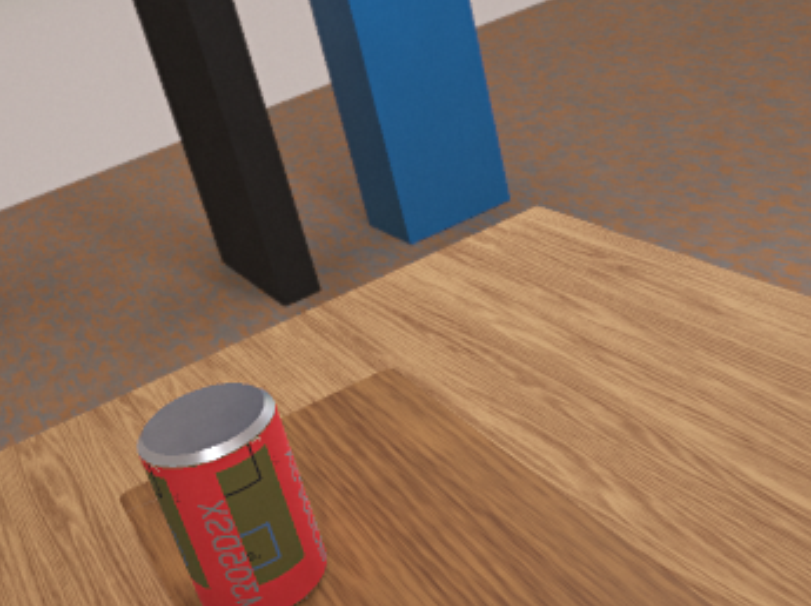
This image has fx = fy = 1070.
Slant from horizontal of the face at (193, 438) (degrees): 0 deg
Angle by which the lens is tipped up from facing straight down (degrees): 65 deg
